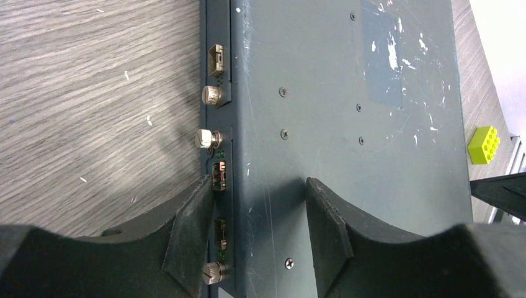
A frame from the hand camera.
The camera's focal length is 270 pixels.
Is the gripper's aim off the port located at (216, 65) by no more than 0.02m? No.
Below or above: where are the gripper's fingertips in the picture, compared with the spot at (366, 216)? In the picture, the gripper's fingertips are above the spot at (366, 216).
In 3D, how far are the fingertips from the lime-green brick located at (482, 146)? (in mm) That's about 423mm.
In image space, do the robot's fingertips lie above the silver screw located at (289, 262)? Yes.
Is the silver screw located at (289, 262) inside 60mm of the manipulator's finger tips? Yes.
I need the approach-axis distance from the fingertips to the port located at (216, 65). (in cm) 4.2cm or so.
